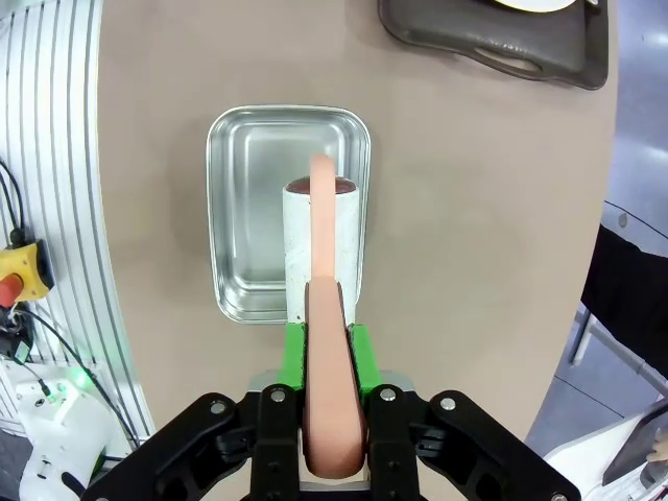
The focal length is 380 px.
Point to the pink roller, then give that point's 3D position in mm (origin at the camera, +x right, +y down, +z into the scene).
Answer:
(324, 240), at (-5, -8, 174)

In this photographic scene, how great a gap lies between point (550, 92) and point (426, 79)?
157 mm

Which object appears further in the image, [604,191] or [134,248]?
[604,191]

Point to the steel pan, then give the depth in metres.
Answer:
[245,209], 0.347 metres

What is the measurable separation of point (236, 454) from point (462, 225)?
1.141 feet

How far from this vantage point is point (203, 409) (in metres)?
0.097

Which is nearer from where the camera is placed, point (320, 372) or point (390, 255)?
point (320, 372)

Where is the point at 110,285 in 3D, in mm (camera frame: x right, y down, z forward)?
(-338, 42, 499)

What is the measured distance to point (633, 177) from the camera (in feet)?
4.516

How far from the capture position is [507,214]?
15.53 inches

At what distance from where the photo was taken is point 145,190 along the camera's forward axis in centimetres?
32.4

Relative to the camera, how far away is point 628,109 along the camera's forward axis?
125.2cm

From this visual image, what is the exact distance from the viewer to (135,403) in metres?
0.579

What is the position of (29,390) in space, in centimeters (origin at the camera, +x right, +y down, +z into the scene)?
(-57.2, 25.0, 50.9)

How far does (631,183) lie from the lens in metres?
1.384

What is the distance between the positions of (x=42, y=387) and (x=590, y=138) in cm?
90.2

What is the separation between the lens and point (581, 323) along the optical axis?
1.637 m

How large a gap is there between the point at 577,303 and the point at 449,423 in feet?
1.611
